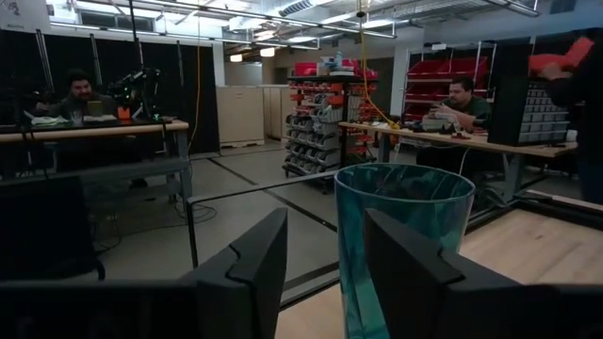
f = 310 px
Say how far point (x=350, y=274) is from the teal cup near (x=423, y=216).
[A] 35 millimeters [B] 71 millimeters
B
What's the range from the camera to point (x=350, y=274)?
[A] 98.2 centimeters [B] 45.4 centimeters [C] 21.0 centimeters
C
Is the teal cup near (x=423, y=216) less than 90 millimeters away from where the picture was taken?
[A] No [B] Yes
A
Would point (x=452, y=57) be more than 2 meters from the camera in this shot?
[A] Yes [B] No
A
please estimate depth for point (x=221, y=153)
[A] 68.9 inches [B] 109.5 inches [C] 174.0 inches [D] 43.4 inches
C
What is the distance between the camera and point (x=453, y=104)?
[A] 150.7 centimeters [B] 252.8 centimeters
B
